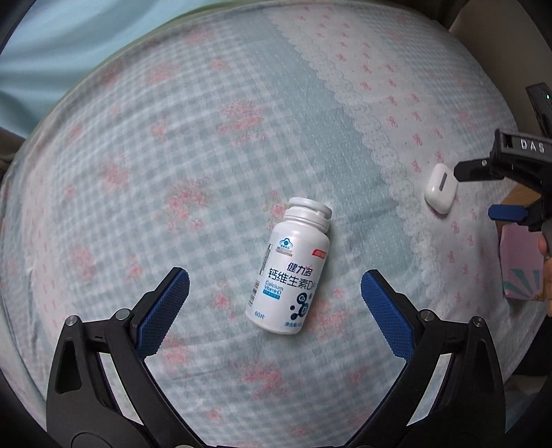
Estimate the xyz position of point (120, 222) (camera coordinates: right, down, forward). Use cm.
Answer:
(-17.2, 1.3, 19.0)

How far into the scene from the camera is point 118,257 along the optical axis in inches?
7.21

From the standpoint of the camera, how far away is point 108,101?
216 mm

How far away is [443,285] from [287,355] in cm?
20.0

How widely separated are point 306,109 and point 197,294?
0.735 ft

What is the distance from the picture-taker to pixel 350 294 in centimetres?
18.6

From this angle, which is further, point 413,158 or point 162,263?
point 413,158

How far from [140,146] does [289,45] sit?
0.793ft

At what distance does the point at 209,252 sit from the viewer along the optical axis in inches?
7.40

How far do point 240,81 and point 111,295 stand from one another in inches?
11.71

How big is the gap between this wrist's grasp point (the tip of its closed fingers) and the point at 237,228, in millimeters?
74

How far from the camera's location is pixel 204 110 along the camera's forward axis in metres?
0.213

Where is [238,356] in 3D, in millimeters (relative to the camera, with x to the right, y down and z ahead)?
(-37, 144, 172)

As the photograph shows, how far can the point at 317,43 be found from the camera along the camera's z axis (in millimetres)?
238

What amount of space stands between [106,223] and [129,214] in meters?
0.040

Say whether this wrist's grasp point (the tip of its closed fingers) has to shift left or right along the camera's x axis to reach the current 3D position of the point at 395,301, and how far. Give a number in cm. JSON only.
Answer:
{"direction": "right", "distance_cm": 5.2}

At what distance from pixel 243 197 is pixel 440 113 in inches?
12.19

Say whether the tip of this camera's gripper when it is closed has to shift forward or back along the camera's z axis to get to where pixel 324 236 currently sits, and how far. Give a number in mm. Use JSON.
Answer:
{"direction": "forward", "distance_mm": 30}

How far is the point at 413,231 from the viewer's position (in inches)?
7.77

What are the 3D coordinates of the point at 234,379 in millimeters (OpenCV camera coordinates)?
(-43, 175, 166)

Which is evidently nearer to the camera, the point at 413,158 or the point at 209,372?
the point at 209,372

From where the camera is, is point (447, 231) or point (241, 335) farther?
point (447, 231)

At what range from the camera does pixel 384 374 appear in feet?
0.548

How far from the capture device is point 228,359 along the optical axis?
6.71 inches

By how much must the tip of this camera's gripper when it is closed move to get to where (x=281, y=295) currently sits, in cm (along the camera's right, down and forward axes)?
(0.4, 2.6, 1.4)
